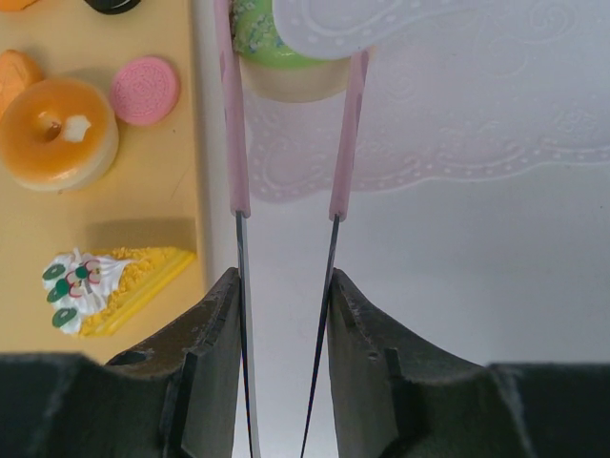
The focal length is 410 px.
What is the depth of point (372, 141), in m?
0.23
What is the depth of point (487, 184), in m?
0.22
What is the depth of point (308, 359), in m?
0.22
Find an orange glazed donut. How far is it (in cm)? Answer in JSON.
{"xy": [59, 135], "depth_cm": 22.8}
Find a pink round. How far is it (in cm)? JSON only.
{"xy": [146, 88], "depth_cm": 25.1}
